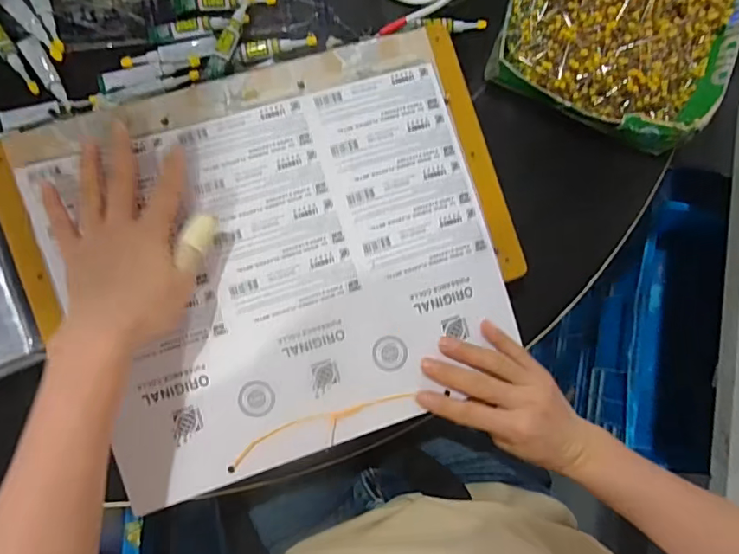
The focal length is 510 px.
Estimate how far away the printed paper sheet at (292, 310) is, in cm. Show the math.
Edges: (113, 450), (515, 316)
True span ≈ 32.8 cm
Span in pixels = √((515 - 113)² + (450 - 316)²) = 424 px
Distance = focal length × true span / span in pixels = 510 × 32.8 / 424 = 39.5 cm
